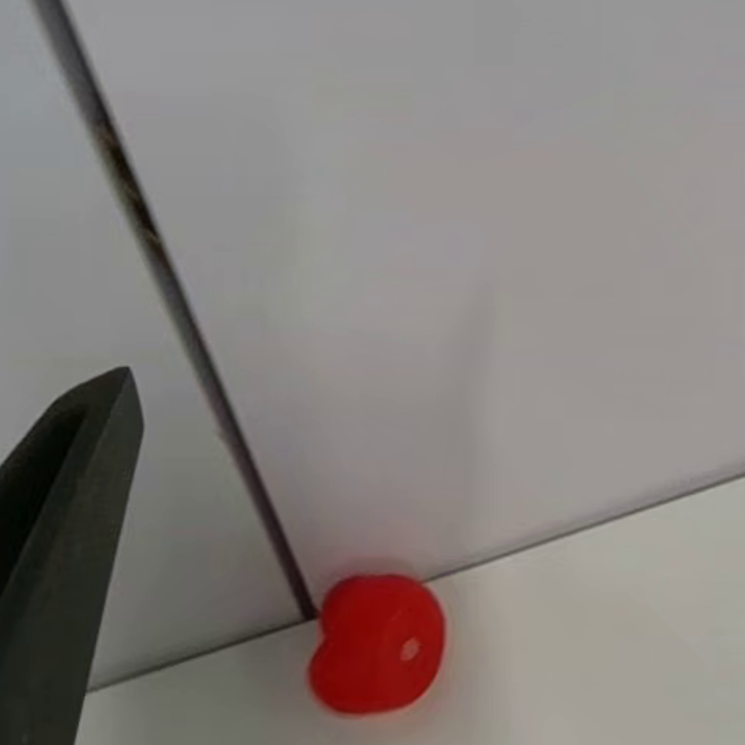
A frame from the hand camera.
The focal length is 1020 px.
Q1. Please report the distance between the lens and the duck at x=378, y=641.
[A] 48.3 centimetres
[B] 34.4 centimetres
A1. [B] 34.4 centimetres

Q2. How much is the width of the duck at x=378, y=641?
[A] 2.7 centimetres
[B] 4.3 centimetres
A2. [B] 4.3 centimetres

